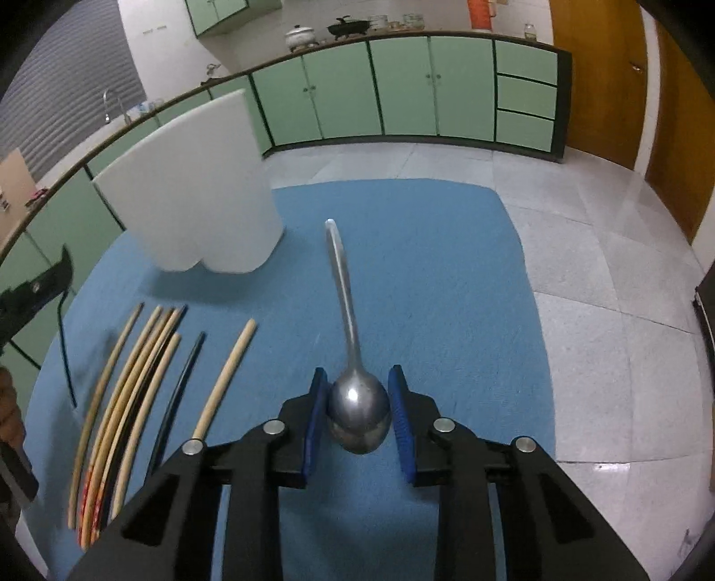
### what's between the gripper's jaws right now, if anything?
the bowl of a shiny metal spoon is between the jaws.

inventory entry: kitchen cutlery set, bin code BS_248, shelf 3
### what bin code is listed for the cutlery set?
BS_248

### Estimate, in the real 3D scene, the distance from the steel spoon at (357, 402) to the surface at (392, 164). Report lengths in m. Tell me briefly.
Close to 1.515 metres.

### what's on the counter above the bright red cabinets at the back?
the cabinets at the back are light green, not red, and there are some pots and jars on the counter above them.

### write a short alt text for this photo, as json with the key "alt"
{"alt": "a gripper over a blue surface in a kitchen, with several thin sticks lying to the left"}

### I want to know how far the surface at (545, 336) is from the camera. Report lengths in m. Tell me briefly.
I'd say 0.629 metres.

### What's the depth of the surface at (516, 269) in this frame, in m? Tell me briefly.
Roughly 0.155 metres from the viewpoint.

